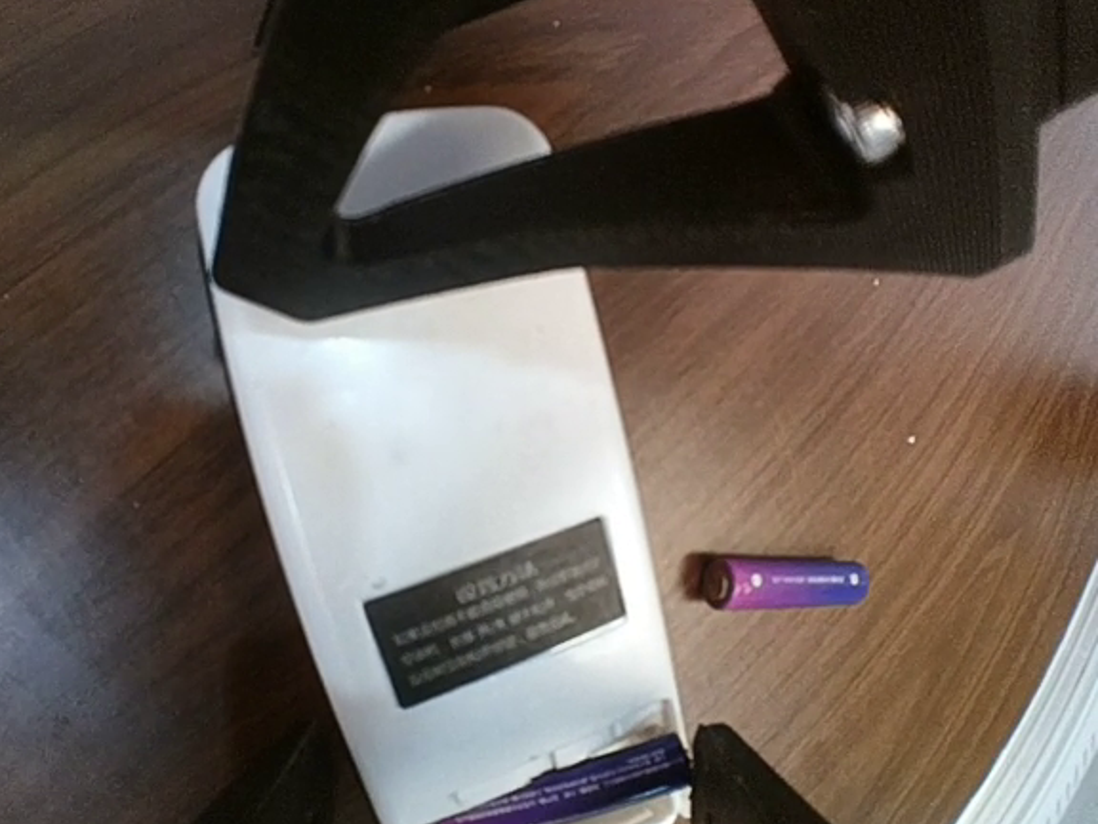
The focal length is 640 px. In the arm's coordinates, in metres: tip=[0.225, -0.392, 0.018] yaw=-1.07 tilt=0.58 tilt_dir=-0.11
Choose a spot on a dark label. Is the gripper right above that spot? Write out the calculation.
Dark label: pixel (477, 620)
Spot straight below the gripper: (510, 757)
Gap right in the picture ≈ -0.008 m
Gap up in the picture ≈ 0.026 m
Picture right, in the arm's axes = (cos(yaw), sin(yaw)) = (cos(-1.07), sin(-1.07)) = (0.480, -0.877)
Picture up, in the arm's axes = (-sin(yaw), cos(yaw)) = (0.877, 0.480)
Move = gap right × picture right + gap up × picture up = -0.008 × (0.480, -0.877) + 0.026 × (0.877, 0.480) = (0.019, 0.019) m
Target = tip + move = (0.225, -0.392) + (0.019, 0.019) = (0.244, -0.373) m
Distance to move = √(0.019² + 0.019²) = 0.027 m
Lined up (within 0.02 m)? 0.027 ≥ 0.02, so no
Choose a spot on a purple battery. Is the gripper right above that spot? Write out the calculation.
Purple battery: pixel (736, 582)
Spot straight below the gripper: (510, 757)
Gap right in the picture ≈ 0.047 m
Gap up in the picture ≈ 0.025 m
Picture right, in the arm's axes = (cos(yaw), sin(yaw)) = (cos(-1.07), sin(-1.07)) = (0.480, -0.877)
Picture up, in the arm's axes = (-sin(yaw), cos(yaw)) = (0.877, 0.480)
Move = gap right × picture right + gap up × picture up = 0.047 × (0.480, -0.877) + 0.025 × (0.877, 0.480) = (0.044, -0.029) m
Target = tip + move = (0.225, -0.392) + (0.044, -0.029) = (0.269, -0.421) m
Distance to move = √(0.044² + (-0.029)²) = 0.053 m
Lined up (within 0.02 m)? 0.053 ≥ 0.02, so no
